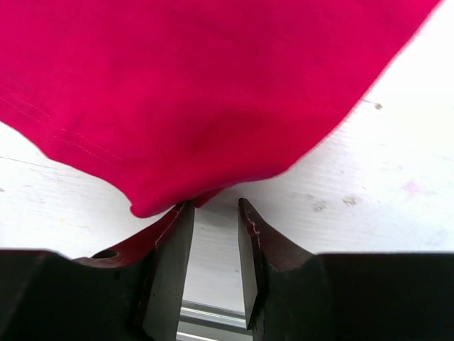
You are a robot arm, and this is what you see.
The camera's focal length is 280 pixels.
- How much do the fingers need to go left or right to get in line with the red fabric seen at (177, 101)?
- Left: 0.016 m.
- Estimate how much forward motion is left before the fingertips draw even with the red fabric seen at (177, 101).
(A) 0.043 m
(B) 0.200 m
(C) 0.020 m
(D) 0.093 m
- C
